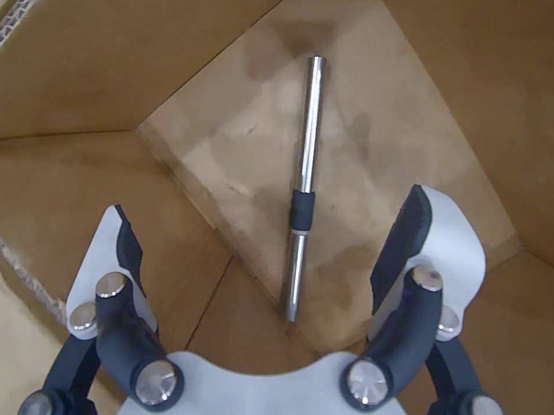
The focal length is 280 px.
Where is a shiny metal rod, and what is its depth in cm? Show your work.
Location: (303, 197)
Endpoints: (288, 320), (320, 56)
Size in the image = √((320 − 288)² + (320 − 56)²) = 266 px
Physical size ≈ 22.8 cm
Distance from the camera = focal length × physical size / size in the image = 280 × 22.8 / 266 = 24.0 cm
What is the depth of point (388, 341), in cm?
6.8
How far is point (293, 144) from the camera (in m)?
0.238
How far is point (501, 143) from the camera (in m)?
0.183
